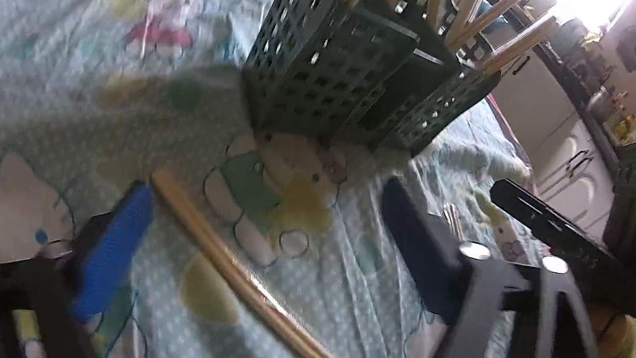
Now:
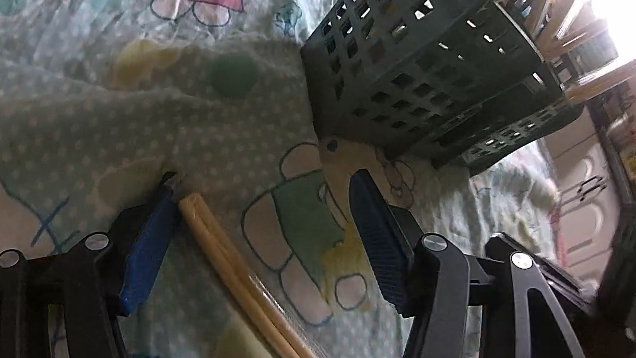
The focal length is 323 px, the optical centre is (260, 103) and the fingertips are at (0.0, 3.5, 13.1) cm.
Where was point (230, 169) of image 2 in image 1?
[190, 157]
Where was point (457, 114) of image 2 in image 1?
[363, 97]
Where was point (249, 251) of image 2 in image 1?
[209, 212]
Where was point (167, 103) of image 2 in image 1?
[140, 115]
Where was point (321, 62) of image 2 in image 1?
[253, 75]
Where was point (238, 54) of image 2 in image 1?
[187, 77]
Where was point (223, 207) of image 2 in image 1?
[188, 183]
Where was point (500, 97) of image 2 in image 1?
[395, 77]
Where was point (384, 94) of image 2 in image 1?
[292, 89]
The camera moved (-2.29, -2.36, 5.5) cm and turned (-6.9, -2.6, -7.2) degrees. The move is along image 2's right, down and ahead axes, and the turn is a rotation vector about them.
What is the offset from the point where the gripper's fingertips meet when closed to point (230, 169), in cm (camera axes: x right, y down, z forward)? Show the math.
In image 1: (190, 157)
Lens distortion: small
Corrected for the turn = (190, 157) rotated by (6.9, 2.6, 7.2) degrees = (202, 109)
Parallax in y = 109 - 169 = -60 px
Pixels from centre = 109 - 103 = 6 px
Depth = (focal length · move down - pixels from centre · move ahead) / parallax = (323 · (-2.36) - 6 · 5.5) / (-60) = (-762.28 - 33) / (-60) = -795.28 / (-60) = 13.3 cm
Right of the camera = (x - centre x) · depth / focal length = (230 - 260) · 13.3 / 323 = -1.2 cm
Down from the camera = (y - centre y) · depth / focal length = (169 - 103) · 13.3 / 323 = 2.7 cm
Offset = (right, down, depth) - fingertips = (-1.2, 2.7, 13.3) - (0.0, 3.5, 13.1) = (-1.2, -0.8, 0.2) cm
Between the fingers? yes
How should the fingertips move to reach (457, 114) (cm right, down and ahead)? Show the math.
In image 1: (363, 97)
Lens distortion: too large to triangulate
Estimated depth ≈ 14.6 cm
Right of the camera ≈ 10.3 cm
Down from the camera ≈ 0.6 cm
Offset = (right, down, depth) - fingertips = (10.3, 0.6, 14.6) - (0.0, 3.5, 13.1) = (10.3, -2.9, 1.5) cm
Between the fingers? no
